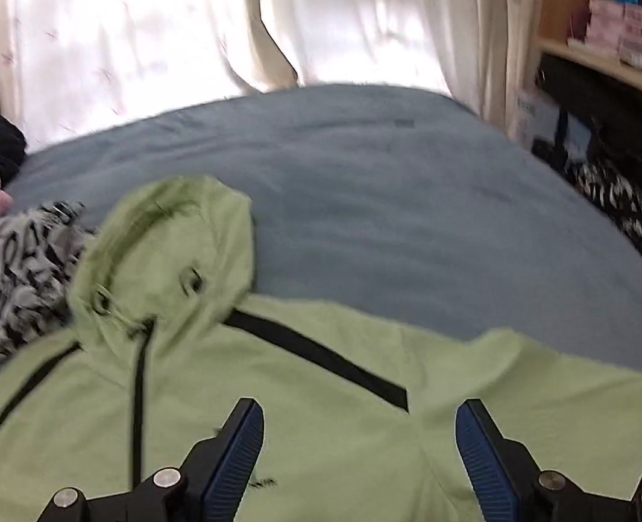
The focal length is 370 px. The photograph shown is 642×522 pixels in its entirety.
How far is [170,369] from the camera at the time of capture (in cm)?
34.0

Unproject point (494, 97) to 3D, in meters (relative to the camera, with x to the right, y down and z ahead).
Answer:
(0.581, -0.591, 1.105)

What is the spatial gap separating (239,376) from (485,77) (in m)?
1.204

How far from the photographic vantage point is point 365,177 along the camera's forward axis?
602mm

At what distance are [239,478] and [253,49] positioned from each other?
1.163 m

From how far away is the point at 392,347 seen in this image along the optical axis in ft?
1.126

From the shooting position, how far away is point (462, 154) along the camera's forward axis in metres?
0.666

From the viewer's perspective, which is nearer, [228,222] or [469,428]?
[469,428]

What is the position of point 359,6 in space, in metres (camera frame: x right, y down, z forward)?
(0.099, -0.819, 0.981)

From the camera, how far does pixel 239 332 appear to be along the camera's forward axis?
0.364 metres

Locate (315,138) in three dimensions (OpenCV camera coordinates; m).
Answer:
(-0.014, -0.252, 0.737)

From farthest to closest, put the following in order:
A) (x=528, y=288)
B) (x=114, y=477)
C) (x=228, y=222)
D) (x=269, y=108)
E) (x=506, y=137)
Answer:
(x=269, y=108), (x=506, y=137), (x=228, y=222), (x=528, y=288), (x=114, y=477)

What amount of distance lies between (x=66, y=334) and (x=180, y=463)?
0.797 feet

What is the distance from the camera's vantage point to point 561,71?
31.11 inches

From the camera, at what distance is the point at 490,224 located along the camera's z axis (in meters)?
0.494

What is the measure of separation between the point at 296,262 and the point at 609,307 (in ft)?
1.316

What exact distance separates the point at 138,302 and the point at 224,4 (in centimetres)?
96.4

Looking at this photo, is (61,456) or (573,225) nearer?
(61,456)

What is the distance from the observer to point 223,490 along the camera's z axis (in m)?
0.073

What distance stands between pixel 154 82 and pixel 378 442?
1.191 m

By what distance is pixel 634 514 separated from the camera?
1.75 inches

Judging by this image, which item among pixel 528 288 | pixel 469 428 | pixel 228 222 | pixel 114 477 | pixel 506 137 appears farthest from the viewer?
pixel 506 137

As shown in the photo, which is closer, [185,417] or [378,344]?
[185,417]
